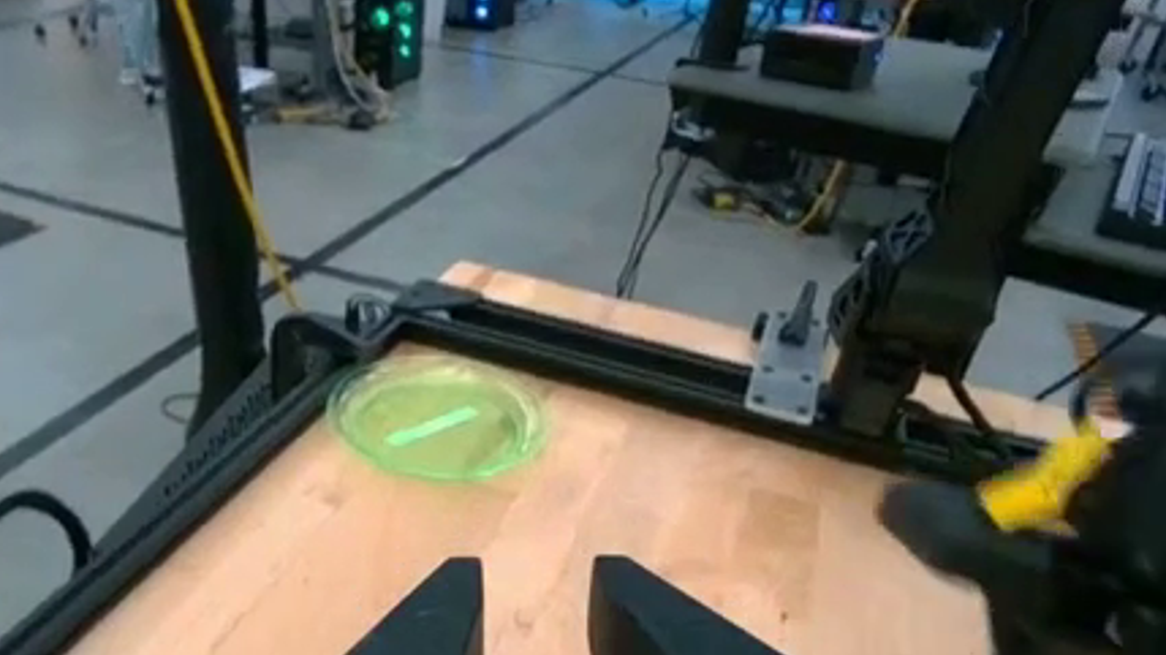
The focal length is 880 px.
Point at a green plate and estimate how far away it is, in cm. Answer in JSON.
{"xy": [433, 417], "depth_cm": 64.1}
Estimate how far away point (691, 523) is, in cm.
57.0
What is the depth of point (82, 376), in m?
2.237
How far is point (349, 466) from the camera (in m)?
0.587
